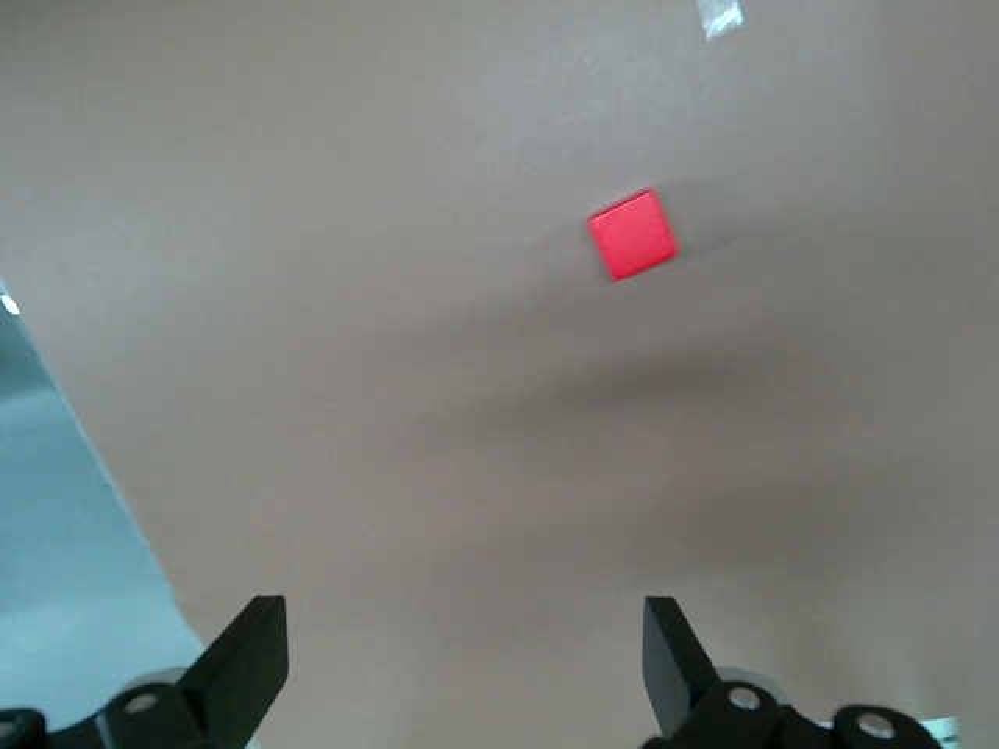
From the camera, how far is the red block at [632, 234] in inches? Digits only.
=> 16
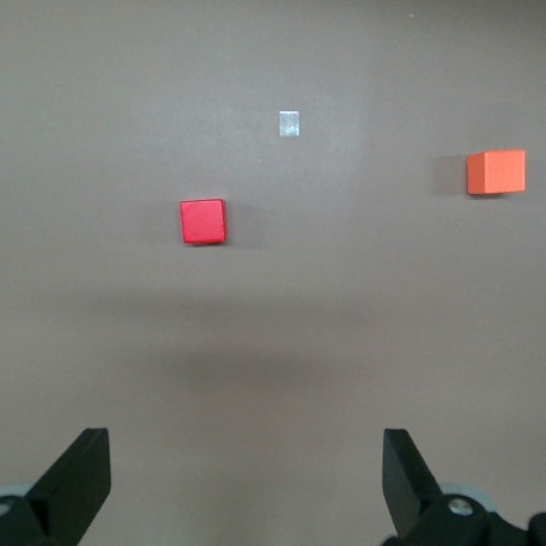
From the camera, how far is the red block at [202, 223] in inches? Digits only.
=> 21
